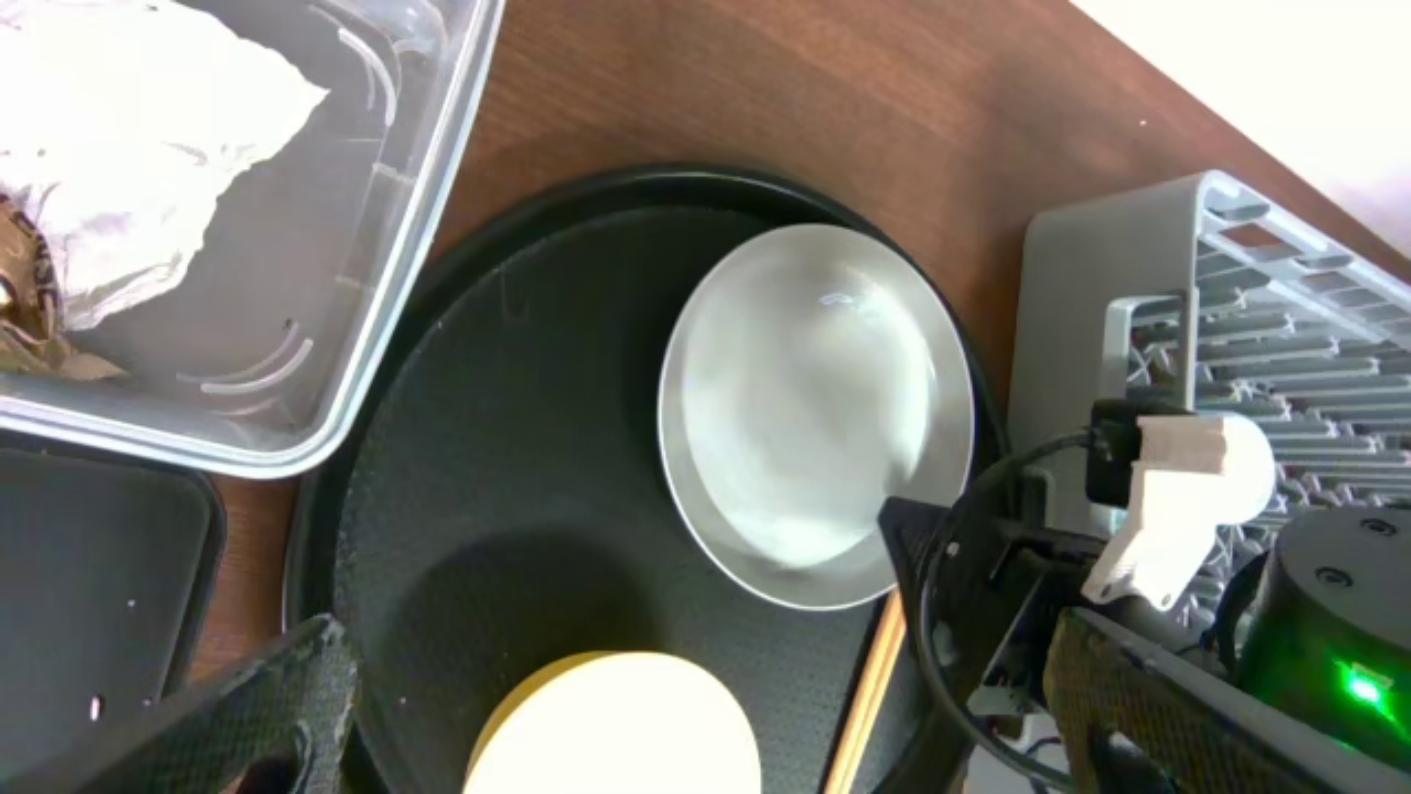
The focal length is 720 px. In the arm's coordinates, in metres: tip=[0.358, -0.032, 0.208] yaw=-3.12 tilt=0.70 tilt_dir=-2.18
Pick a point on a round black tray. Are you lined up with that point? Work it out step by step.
Round black tray: pixel (492, 548)
Where the gripper would land if it went straight down: (465, 523)
Error right in the image ≈ 0.011 m
Error up in the image ≈ -0.010 m
Image right, in the arm's axes = (cos(yaw), sin(yaw)) = (cos(-3.12), sin(-3.12)) = (-1.000, -0.022)
Image up, in the arm's axes = (-sin(yaw), cos(yaw)) = (0.022, -1.000)
Move = error right × image right + error up × image up = 0.011 × (-1.000, -0.022) + (-0.010) × (0.022, -1.000) = (-0.011, 0.010) m
Target = tip + move = (0.358, -0.032) + (-0.011, 0.010) = (0.347, -0.022) m
Length of the move = √((-0.011)² + 0.010²) = 0.015 m
Lined up (within 0.02 m)? 0.015 < 0.02, so yes
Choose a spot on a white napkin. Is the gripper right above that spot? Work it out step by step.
White napkin: pixel (155, 102)
Where the gripper would land if it went straight down: (465, 523)
Error right in the image ≈ -0.105 m
Error up in the image ≈ 0.137 m
Image right, in the arm's axes = (cos(yaw), sin(yaw)) = (cos(-3.12), sin(-3.12)) = (-1.000, -0.022)
Image up, in the arm's axes = (-sin(yaw), cos(yaw)) = (0.022, -1.000)
Move = error right × image right + error up × image up = -0.105 × (-1.000, -0.022) + 0.137 × (0.022, -1.000) = (0.108, -0.135) m
Target = tip + move = (0.358, -0.032) + (0.108, -0.135) = (0.466, -0.167) m
Length of the move = √(0.108² + (-0.135)²) = 0.173 m
Lined up (within 0.02 m)? 0.173 ≥ 0.02, so no
